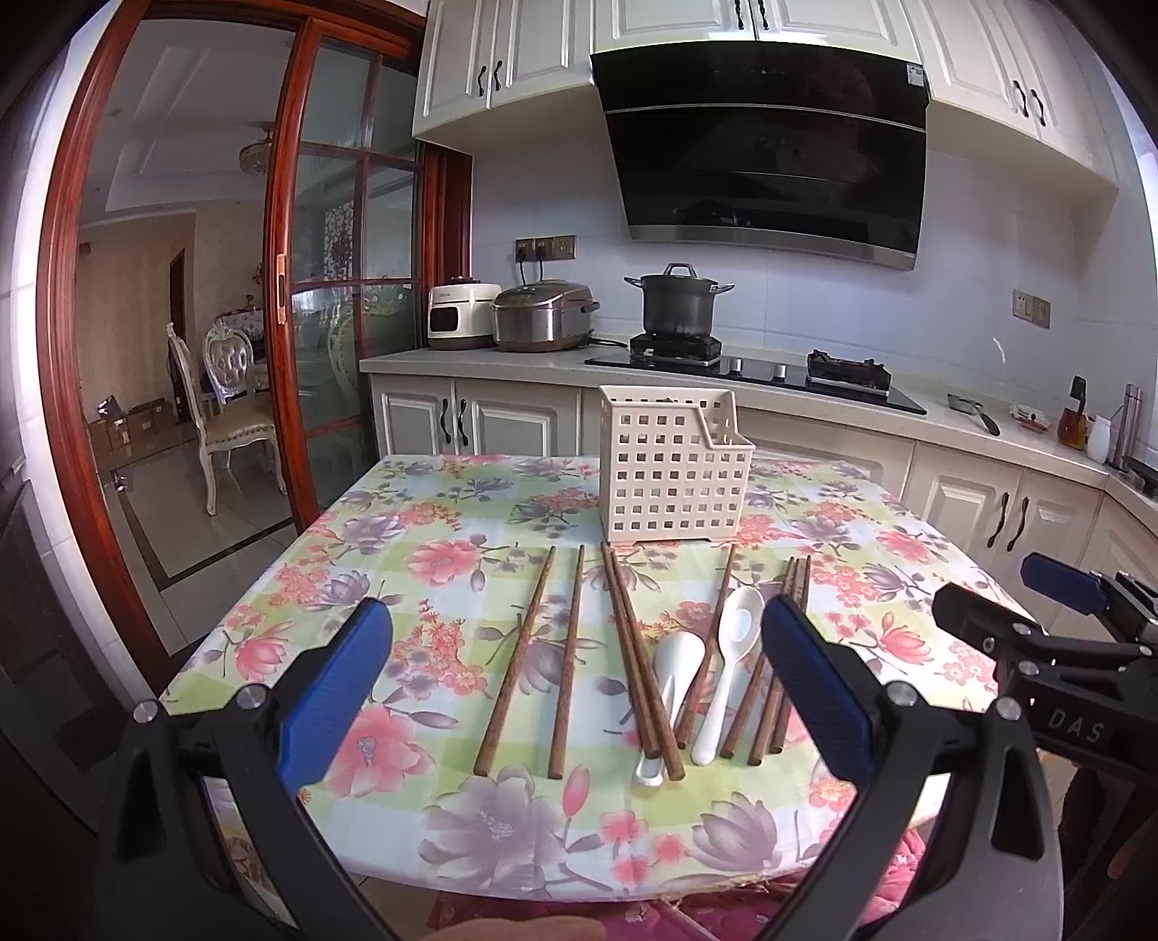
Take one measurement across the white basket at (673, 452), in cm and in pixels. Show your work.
Real span ≈ 16.3 cm
Edge pixels: (677, 387), (677, 538)
Span in pixels = 538 − 387 = 151 px
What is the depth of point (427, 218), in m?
1.527
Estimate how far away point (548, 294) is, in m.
1.222
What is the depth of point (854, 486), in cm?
61.7
